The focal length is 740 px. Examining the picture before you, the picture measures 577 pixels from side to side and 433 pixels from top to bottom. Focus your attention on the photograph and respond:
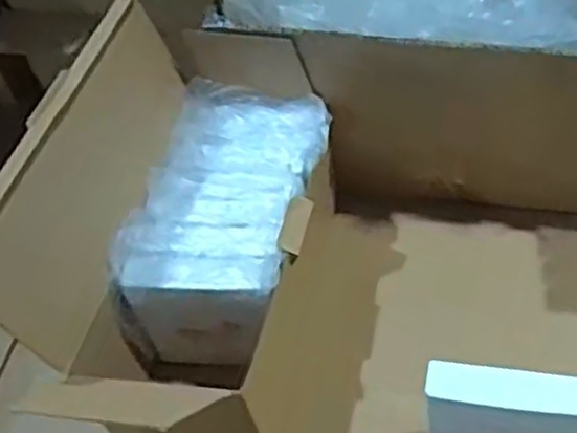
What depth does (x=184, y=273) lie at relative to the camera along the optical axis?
43.4cm

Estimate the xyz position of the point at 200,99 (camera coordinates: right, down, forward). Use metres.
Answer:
(-0.055, -0.077, 0.501)

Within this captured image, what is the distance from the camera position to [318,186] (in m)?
0.57

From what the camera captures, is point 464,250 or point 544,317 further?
point 464,250

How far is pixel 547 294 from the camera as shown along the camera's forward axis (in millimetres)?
491

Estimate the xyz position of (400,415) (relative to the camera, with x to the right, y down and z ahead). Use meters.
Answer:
(0.069, 0.122, 0.457)

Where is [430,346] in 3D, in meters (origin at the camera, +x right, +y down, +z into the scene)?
(0.094, 0.086, 0.485)

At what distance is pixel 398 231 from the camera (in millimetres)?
548

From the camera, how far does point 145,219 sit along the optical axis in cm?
44.7

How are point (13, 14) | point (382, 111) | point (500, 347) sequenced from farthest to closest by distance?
point (13, 14) → point (382, 111) → point (500, 347)

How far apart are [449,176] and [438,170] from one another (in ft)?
0.03

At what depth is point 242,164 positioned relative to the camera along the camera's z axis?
1.557ft

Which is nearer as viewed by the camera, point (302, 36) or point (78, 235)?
point (78, 235)

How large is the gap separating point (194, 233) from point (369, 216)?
15.8 cm

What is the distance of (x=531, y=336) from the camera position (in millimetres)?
476

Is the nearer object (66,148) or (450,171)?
(66,148)

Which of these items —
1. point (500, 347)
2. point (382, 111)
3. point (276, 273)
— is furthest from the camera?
point (382, 111)

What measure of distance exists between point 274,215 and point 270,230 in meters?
0.01

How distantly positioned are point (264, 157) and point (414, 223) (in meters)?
0.14

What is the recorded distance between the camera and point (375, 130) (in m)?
0.53

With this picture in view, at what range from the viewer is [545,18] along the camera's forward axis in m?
0.43

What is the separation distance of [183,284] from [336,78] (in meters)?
0.17

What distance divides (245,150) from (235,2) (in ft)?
0.31
